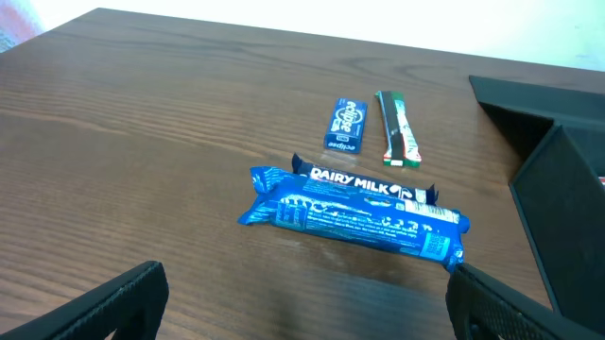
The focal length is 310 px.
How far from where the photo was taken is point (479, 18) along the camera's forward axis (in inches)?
20.65

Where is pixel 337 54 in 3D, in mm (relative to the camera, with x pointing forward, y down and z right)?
(528, -201, 55)

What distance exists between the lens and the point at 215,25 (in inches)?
23.41

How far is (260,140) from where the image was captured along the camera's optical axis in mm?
356

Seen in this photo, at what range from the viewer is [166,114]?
384 mm

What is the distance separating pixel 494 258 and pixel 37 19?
38.39 inches

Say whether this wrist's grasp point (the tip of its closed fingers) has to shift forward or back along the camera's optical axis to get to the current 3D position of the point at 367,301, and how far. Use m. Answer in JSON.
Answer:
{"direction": "forward", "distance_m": 0.133}

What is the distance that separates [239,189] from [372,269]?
0.145 metres

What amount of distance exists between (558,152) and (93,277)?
15.18 inches

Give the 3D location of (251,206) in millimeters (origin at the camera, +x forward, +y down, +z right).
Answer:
(268, 31, -46)

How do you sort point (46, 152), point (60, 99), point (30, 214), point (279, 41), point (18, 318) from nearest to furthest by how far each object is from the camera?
point (18, 318) → point (30, 214) → point (46, 152) → point (60, 99) → point (279, 41)

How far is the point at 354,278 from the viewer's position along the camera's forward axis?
241 mm

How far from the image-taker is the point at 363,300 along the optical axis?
229mm

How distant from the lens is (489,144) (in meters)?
0.371

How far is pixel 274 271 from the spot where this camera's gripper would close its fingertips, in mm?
156

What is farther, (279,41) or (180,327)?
(279,41)

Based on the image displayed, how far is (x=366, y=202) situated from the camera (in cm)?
24.3

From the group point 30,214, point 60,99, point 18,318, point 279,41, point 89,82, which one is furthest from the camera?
point 279,41

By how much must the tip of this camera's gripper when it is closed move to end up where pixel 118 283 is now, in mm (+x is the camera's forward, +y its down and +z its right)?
(-20, -6, -45)

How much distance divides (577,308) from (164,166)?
0.364 m

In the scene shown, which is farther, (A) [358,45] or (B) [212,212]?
(A) [358,45]

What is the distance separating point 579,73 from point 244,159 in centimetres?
59.4

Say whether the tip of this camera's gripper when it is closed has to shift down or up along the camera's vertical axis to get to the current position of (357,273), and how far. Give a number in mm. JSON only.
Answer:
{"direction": "down", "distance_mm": 48}

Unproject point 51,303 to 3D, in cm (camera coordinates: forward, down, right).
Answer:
(21.7, 9.5, -18.2)

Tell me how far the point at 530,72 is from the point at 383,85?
10.90 inches

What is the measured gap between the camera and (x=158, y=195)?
29.2 centimetres

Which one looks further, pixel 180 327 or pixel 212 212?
pixel 212 212
